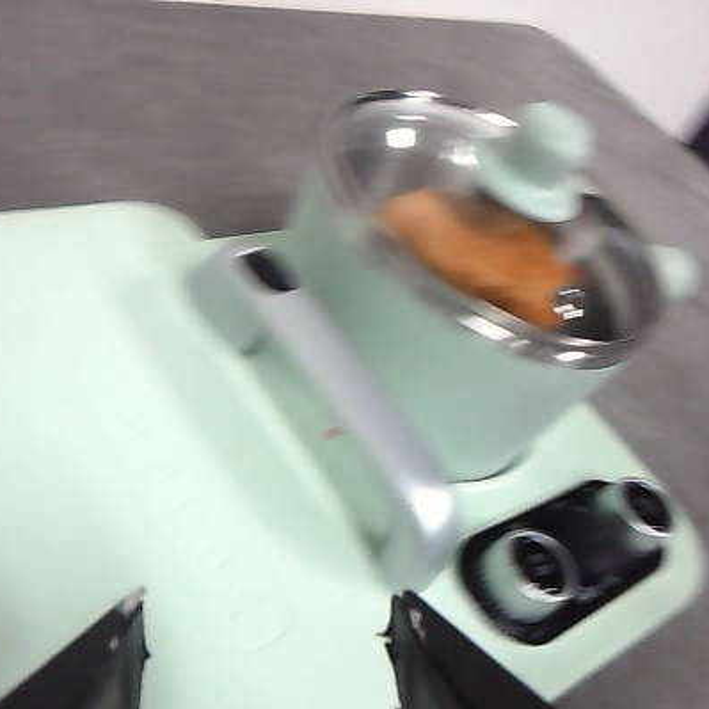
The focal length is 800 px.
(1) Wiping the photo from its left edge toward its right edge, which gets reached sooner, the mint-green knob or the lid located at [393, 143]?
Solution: the lid
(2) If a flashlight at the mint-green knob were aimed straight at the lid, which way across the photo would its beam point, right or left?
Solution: left
